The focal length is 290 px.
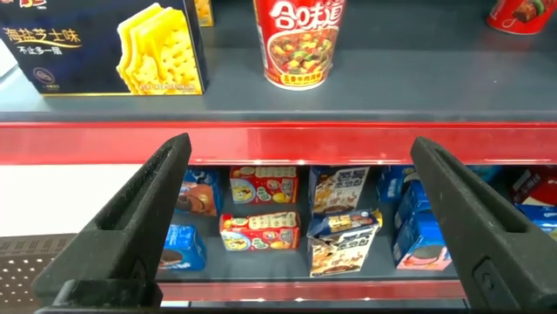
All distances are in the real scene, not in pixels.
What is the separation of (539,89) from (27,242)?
0.497 metres

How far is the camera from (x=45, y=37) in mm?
233

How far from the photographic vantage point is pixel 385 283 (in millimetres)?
555

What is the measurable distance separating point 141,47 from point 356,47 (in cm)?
24.2

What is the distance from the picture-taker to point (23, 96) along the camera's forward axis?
0.882 feet

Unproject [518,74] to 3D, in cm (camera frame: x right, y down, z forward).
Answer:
(26.1, -9.2, 30.8)

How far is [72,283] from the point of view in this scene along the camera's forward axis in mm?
63

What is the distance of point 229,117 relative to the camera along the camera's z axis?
0.260m

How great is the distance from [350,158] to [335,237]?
0.239 meters

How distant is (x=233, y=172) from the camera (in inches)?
23.78

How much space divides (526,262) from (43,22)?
0.323 m

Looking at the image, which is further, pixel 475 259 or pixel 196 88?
pixel 196 88

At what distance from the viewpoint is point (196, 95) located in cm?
27.6

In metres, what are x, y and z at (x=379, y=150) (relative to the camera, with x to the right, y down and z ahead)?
(0.092, -0.008, 0.260)

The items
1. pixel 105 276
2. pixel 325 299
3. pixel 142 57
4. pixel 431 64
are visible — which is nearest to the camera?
pixel 105 276

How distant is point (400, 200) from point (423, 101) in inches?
16.77

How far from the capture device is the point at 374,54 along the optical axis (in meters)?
0.337

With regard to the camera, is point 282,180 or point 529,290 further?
point 282,180

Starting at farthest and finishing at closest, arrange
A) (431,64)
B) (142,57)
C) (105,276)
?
(431,64), (142,57), (105,276)

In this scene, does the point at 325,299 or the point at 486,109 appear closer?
the point at 486,109

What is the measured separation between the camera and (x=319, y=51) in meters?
0.259

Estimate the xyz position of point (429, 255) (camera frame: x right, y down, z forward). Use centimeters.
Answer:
(27.9, 17.9, 52.5)

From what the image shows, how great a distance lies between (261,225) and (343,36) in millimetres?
352
